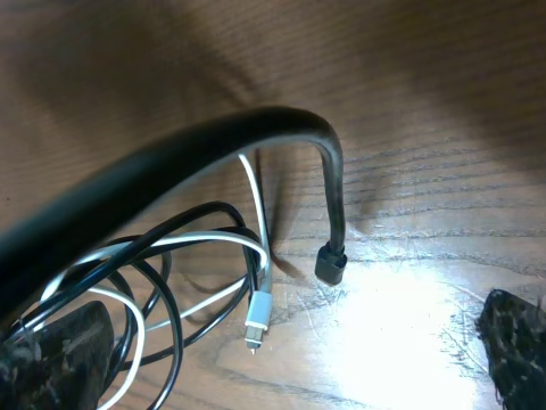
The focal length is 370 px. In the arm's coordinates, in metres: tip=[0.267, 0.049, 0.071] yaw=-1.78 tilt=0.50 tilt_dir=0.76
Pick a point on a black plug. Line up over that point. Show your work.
Black plug: pixel (330, 261)
Going straight down, the gripper lands at: (361, 254)
Gap right in the picture ~ -0.013 m
Gap up in the picture ~ -0.004 m
Picture right, in the arm's axes = (cos(yaw), sin(yaw)) = (cos(-1.78), sin(-1.78)) = (-0.208, -0.978)
Picture up, in the arm's axes = (-sin(yaw), cos(yaw)) = (0.978, -0.208)
Move = gap right * picture right + gap up * picture up = -0.013 * (-0.208, -0.978) + (-0.004) * (0.978, -0.208) = (-0.001, 0.014) m
Goal = tip + move = (0.267, 0.049) + (-0.001, 0.014) = (0.266, 0.063) m
Length of the move = sqrt((-0.001)**2 + 0.014**2) = 0.014 m
Lined up already (within 0.02 m)? 0.014 < 0.02, so yes
